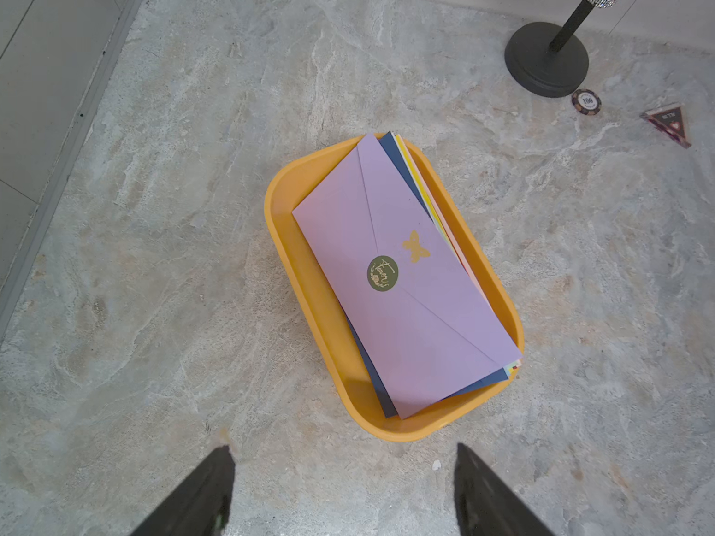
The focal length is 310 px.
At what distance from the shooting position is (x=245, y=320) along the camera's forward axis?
0.296 metres

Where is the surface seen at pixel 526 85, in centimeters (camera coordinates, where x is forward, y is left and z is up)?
(43.0, -22.3, 22.5)

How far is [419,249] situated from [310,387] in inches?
6.11

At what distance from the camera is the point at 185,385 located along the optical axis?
272 mm

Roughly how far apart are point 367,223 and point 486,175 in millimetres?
187

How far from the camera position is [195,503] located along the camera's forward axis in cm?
6.7

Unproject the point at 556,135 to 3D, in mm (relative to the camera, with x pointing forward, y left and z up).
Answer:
(413, -254, 158)

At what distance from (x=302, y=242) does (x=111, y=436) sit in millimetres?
233

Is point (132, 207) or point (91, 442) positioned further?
point (132, 207)

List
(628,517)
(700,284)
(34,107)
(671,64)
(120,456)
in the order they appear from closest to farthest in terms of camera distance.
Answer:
(120,456) < (628,517) < (34,107) < (700,284) < (671,64)

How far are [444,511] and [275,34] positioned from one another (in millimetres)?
536

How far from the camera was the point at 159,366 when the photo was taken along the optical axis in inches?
10.81

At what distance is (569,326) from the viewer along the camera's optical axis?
1.098 feet

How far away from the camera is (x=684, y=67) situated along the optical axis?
48.2cm

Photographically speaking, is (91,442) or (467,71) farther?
(467,71)

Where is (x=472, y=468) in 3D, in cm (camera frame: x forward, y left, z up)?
(8.0, -3.0, -4.9)

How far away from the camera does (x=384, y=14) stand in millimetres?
443

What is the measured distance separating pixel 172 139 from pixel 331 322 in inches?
10.48

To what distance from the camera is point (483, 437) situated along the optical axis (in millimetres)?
290

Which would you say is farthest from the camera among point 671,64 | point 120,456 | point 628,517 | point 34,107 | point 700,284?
point 671,64

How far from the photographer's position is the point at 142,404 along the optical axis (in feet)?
0.865

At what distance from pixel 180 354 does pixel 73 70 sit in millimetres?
358

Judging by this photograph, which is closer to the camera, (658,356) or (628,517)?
(628,517)
